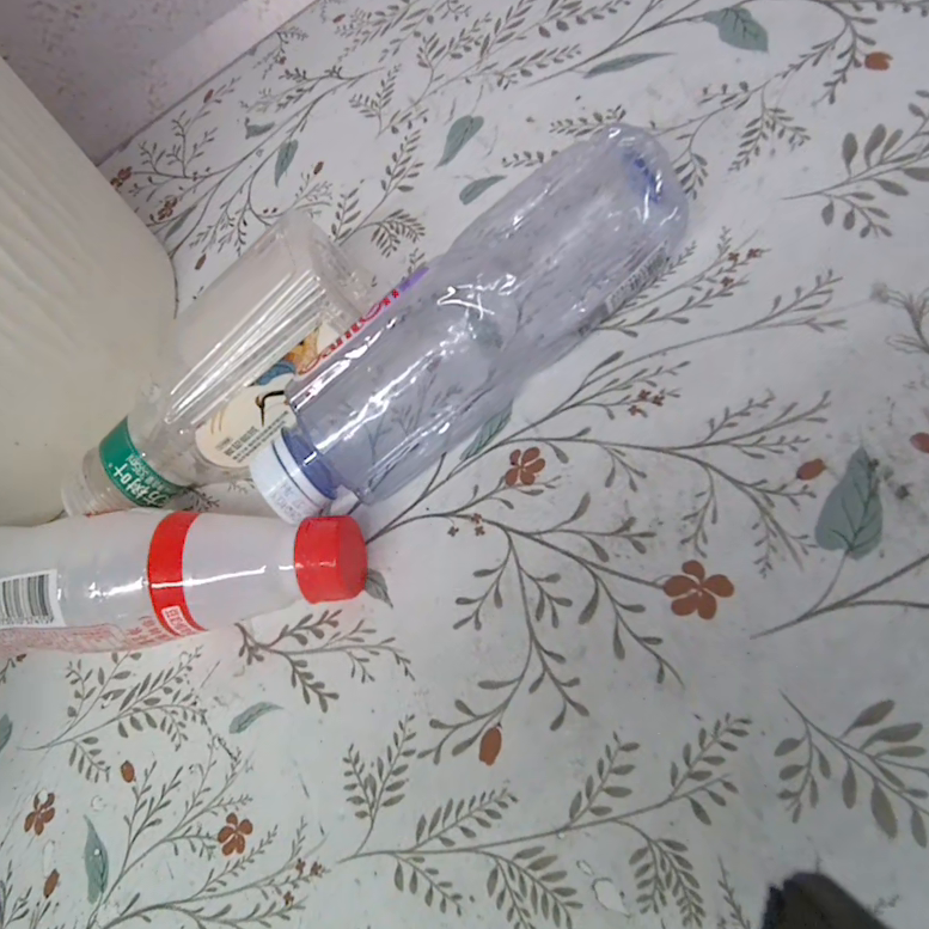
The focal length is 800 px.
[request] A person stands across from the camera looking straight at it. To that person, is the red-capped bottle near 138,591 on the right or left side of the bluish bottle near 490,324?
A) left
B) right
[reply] B
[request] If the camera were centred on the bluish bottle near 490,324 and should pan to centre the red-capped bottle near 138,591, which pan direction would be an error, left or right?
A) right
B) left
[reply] A
